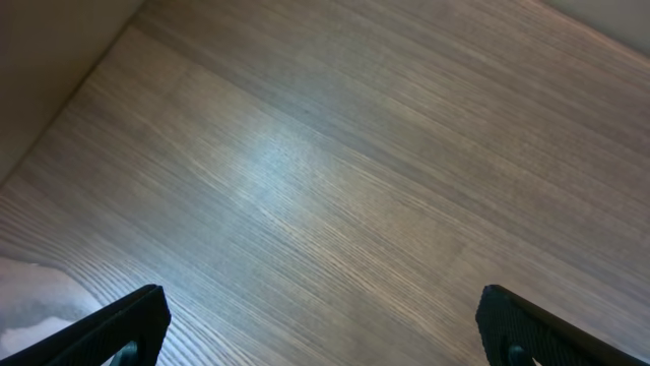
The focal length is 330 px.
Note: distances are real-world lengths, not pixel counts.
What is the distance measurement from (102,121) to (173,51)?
118 mm

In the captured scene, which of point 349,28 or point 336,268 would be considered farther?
point 349,28

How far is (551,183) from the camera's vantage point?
342 mm

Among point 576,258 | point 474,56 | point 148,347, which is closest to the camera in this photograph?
point 148,347

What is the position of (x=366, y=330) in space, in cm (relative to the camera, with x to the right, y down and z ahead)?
(4.1, 14.8, 33.2)

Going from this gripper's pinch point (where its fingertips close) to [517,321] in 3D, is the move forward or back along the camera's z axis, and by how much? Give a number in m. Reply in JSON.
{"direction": "back", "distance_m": 0.018}

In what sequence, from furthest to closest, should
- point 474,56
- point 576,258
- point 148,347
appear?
point 474,56
point 576,258
point 148,347

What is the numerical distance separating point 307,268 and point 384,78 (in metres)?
0.226

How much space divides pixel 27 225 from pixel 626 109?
2.213 feet

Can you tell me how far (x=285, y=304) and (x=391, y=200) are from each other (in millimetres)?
154

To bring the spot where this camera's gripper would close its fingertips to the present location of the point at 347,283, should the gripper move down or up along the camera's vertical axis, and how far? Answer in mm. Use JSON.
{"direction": "down", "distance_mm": 68}

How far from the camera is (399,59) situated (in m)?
0.375

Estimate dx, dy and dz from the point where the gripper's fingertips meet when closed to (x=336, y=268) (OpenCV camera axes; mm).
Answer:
(13, 54, 248)

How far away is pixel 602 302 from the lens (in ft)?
1.054

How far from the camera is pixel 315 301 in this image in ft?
1.114

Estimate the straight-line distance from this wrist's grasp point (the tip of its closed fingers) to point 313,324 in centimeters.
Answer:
26.5

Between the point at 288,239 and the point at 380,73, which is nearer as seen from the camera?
the point at 288,239

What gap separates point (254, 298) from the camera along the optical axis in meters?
0.344

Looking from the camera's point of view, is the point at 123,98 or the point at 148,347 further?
the point at 123,98

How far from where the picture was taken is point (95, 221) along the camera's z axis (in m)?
0.368

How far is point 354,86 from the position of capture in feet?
1.225

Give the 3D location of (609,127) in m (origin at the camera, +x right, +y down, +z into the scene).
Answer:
(0.303, -0.060, 0.347)

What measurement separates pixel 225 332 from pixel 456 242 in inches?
10.10

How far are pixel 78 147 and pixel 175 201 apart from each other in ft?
0.456

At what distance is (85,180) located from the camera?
0.377 m

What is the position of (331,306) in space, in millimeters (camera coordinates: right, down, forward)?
(6, 125, 338)

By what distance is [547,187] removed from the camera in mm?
342
